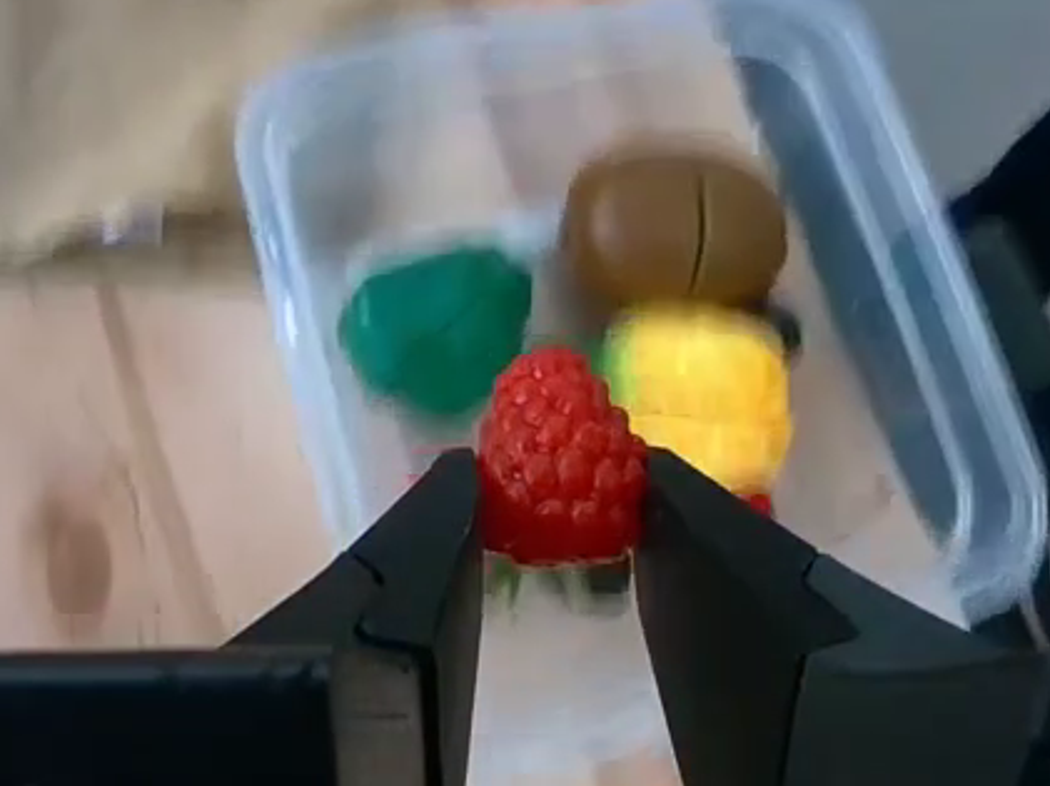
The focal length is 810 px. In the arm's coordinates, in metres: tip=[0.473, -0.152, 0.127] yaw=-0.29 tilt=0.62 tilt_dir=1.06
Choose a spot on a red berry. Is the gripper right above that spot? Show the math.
Red berry: at (559, 457)
Where the gripper would land: (571, 492)
Gap right in the image ~ -0.004 m
Gap up in the image ~ 0.003 m
Image right, in the arm's axes = (cos(yaw), sin(yaw)) = (cos(-0.29), sin(-0.29)) = (0.958, -0.286)
Image up, in the arm's axes = (-sin(yaw), cos(yaw)) = (0.286, 0.958)
Move = gap right * image right + gap up * image up = -0.004 * (0.958, -0.286) + 0.003 * (0.286, 0.958) = (-0.003, 0.004) m
Target = tip + move = (0.473, -0.152) + (-0.003, 0.004) = (0.470, -0.148) m
Length of the move = sqrt((-0.003)**2 + 0.004**2) = 0.005 m
Lined up (within 0.02 m)? 0.005 < 0.02, so yes
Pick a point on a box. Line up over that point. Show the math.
Box: at (916, 345)
Where the gripper would land: (571, 492)
Gap right in the image ~ 0.119 m
Gap up in the image ~ 0.048 m
Image right, in the arm's axes = (cos(yaw), sin(yaw)) = (cos(-0.29), sin(-0.29)) = (0.958, -0.286)
Image up, in the arm's axes = (-sin(yaw), cos(yaw)) = (0.286, 0.958)
Move = gap right * image right + gap up * image up = 0.119 * (0.958, -0.286) + 0.048 * (0.286, 0.958) = (0.128, 0.012) m
Target = tip + move = (0.473, -0.152) + (0.128, 0.012) = (0.601, -0.140) m
Length of the move = sqrt(0.128**2 + 0.012**2) = 0.129 m
Lined up before the move (within 0.02 m)? 0.129 >= 0.02, so no
